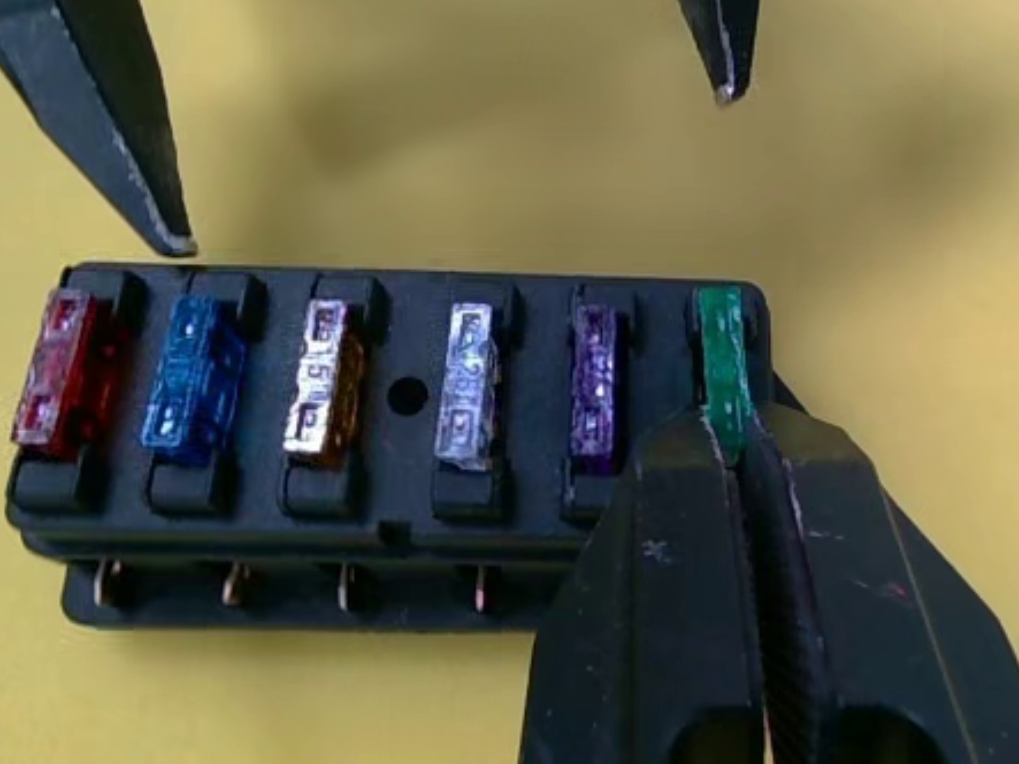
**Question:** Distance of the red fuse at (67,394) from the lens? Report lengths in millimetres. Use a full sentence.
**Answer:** The distance between the camera and the red fuse at (67,394) comes out to 106 mm.

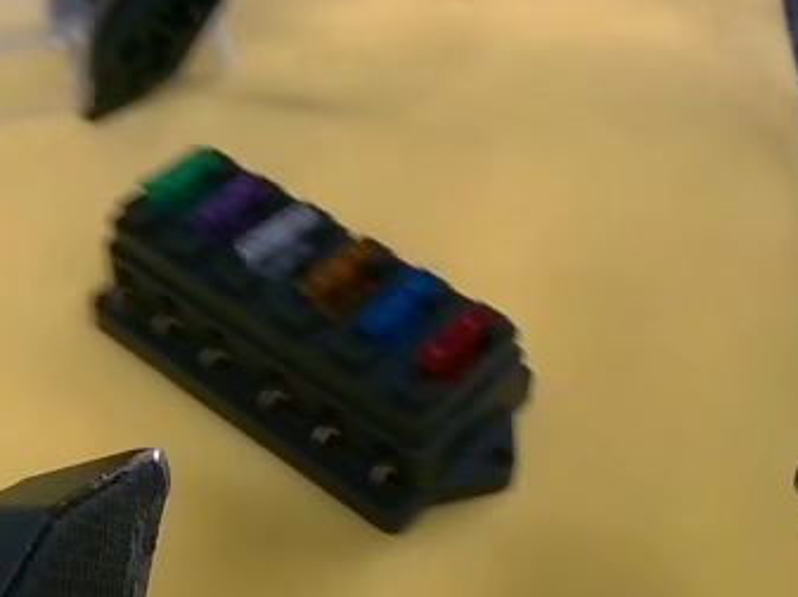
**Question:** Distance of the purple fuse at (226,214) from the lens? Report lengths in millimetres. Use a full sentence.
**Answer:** The distance between the camera and the purple fuse at (226,214) comes out to 210 mm.

